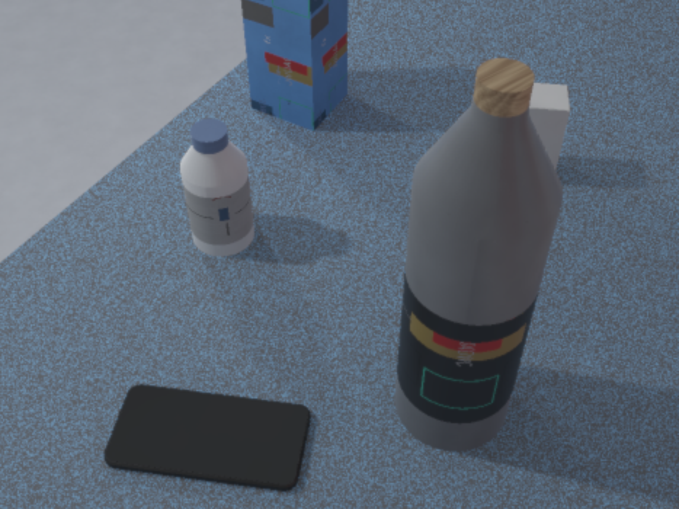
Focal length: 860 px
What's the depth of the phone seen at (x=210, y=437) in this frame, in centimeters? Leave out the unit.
64.1
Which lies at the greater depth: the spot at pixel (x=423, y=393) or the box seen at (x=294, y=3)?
box seen at (x=294, y=3)
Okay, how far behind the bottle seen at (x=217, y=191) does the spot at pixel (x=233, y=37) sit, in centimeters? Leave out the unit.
183.6
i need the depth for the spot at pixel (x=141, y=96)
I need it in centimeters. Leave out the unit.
235.6
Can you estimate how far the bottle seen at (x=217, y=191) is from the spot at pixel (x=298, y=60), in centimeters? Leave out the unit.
19.0
